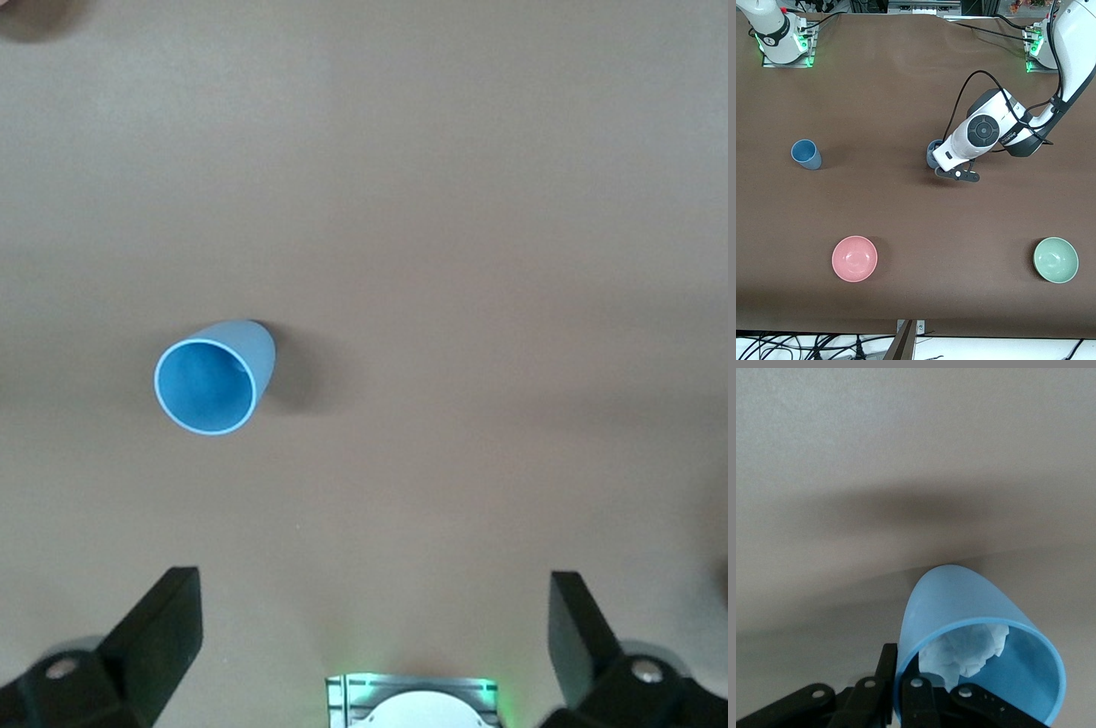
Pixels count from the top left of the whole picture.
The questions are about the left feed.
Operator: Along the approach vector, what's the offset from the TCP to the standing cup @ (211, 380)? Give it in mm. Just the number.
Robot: 354
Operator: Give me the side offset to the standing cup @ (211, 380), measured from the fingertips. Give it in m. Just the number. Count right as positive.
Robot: -0.166
